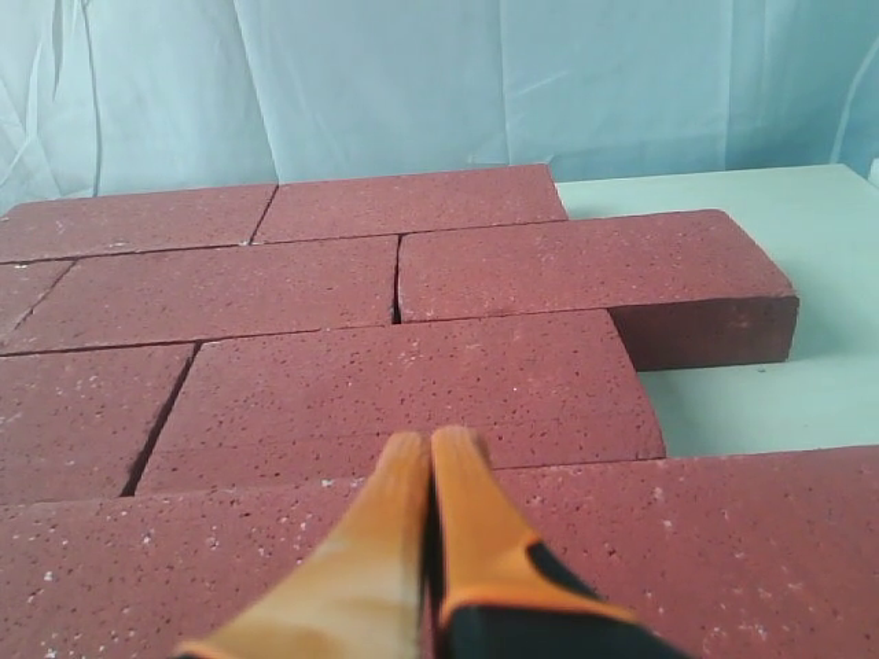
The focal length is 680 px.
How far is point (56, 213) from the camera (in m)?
0.59
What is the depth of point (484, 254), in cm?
46.5
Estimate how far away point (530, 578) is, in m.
0.07
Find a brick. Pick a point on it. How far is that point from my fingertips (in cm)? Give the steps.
Where the fingertips would meet: pixel (434, 480), depth ≈ 12.0 cm
Brick: pixel (694, 294), depth ≈ 40.2 cm
Ahead = object depth − fingertip depth = 40.2 − 12.0 = 28.2 cm
Right of the fingertips ≈ 15.2 cm
Down from the fingertips ≈ -3.5 cm
Straight-line distance = √(ahead² + right² + down²) = √(28.2² + 15.2² + (-3.5)²) = 32.2 cm
